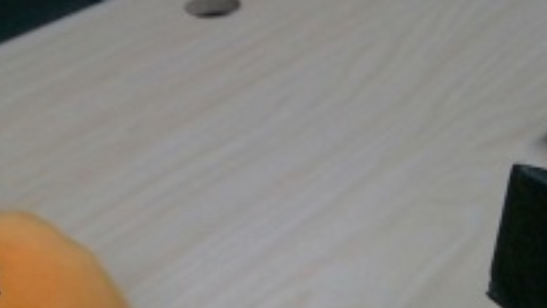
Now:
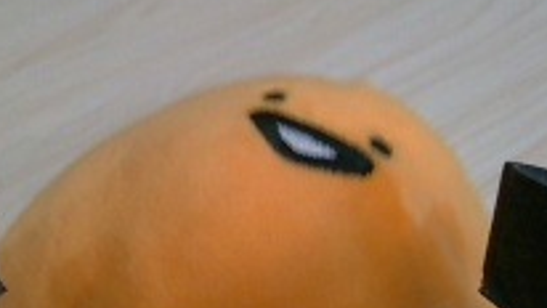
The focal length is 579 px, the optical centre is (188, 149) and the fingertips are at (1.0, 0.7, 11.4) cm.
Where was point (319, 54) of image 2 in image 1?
[132, 158]
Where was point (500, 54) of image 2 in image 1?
[285, 145]
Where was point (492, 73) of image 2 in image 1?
[274, 163]
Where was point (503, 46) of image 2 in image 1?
[289, 138]
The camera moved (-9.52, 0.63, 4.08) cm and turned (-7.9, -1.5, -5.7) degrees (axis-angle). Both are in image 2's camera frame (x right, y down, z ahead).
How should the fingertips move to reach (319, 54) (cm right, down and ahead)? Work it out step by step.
In image 1: (132, 158)
Lens distortion: small
Without the rotation = (132, 158) rotated by (7.9, 1.5, 5.7) degrees = (150, 73)
Disparity in x = 150 - 319 = -169 px
Pixels from centre = 150 - 188 = -38 px
Depth = (focal length * move right - pixels from centre * move ahead) / disparity = (579 * (-9.52) - (-38) * 4.08) / (-169) = (-5512.08 - (-155.04)) / (-169) = -5357.04 / (-169) = 31.7 cm
Right of the camera = (x - centre x) * depth / focal length = (319 - 188) * 31.7 / 579 = 7.2 cm
Down from the camera = (y - centre y) * depth / focal length = (54 - 149) * 31.7 / 579 = -5.2 cm
Offset = (right, down, depth) - fingertips = (7.2, -5.2, 31.7) - (1.0, 0.7, 11.4) = (6.2, -5.9, 20.3) cm
Between the fingers? no
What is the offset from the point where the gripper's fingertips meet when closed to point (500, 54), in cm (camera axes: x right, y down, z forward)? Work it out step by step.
In image 1: (285, 145)
Lens distortion: small
Without the rotation = (285, 145) rotated by (7.9, 1.5, 5.7) degrees = (306, 75)
Disparity in x = 306 - 500 = -194 px
Pixels from centre = 306 - 188 = 118 px
Depth = (focal length * move right - pixels from centre * move ahead) / disparity = (579 * (-9.52) - 118 * 4.08) / (-194) = (-5512.08 - 481.44) / (-194) = -5993.52 / (-194) = 30.9 cm
Right of the camera ~ 16.8 cm
Down from the camera ~ -5.1 cm
Offset = (right, down, depth) - fingertips = (16.8, -5.1, 30.9) - (1.0, 0.7, 11.4) = (15.8, -5.8, 19.5) cm
Between the fingers? no
